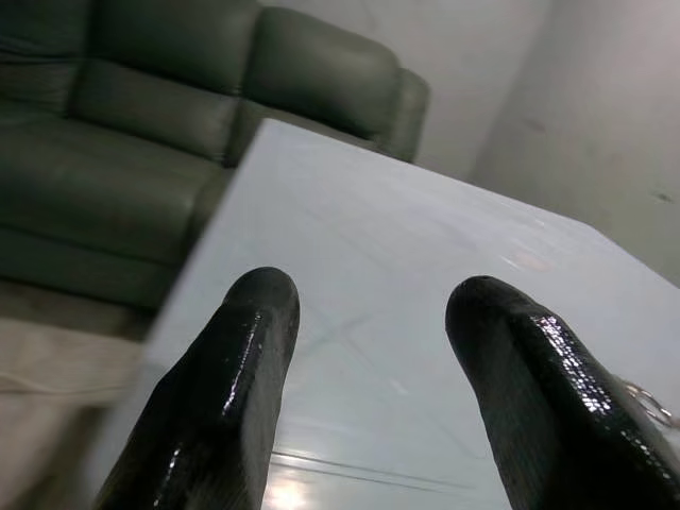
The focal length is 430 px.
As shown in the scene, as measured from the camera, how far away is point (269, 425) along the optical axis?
0.246 ft

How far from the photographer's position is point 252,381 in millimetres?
63

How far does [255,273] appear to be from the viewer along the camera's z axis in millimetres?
99

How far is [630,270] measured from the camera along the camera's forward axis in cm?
73.5

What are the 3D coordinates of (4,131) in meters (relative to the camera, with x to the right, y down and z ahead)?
(-0.790, -0.287, 0.995)

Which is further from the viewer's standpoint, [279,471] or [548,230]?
[548,230]

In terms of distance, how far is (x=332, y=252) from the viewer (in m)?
0.381

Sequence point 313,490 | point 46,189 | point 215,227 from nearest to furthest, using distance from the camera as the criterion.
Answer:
1. point 313,490
2. point 215,227
3. point 46,189

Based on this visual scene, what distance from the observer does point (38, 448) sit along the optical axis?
82.6cm

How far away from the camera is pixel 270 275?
98mm

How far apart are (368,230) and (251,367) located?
0.405 metres

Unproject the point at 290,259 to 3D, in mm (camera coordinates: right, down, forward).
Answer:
(-44, 4, 341)

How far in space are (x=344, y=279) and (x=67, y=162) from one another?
918 millimetres

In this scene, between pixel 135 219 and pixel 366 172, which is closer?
pixel 366 172

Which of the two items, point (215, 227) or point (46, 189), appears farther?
point (46, 189)

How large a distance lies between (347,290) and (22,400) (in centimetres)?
90.3

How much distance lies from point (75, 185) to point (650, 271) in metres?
1.168

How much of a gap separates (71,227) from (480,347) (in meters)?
1.093

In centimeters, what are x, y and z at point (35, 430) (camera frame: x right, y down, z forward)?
(-61.0, 34.5, 84.6)

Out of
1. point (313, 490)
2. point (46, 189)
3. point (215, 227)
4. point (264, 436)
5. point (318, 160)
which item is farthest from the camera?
point (46, 189)

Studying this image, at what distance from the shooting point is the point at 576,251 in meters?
0.726

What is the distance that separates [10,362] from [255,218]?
88.6 centimetres

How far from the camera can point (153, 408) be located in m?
0.061
